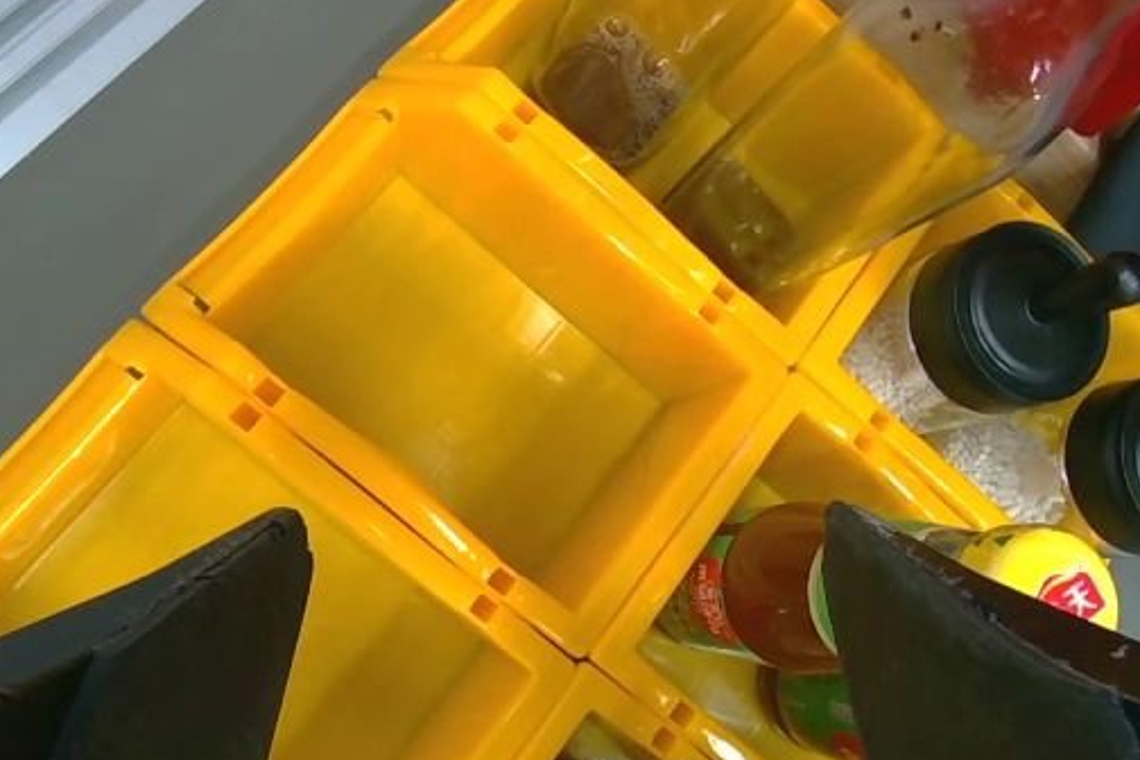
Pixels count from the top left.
Of the yellow tray seen at (421,686) and the jar lid seen at (1009,311), nearest the camera position is the jar lid.
In reality, the jar lid seen at (1009,311) is 0.066 m wide.
The jar lid seen at (1009,311) and the yellow tray seen at (421,686) sit about 0.241 m from each other.
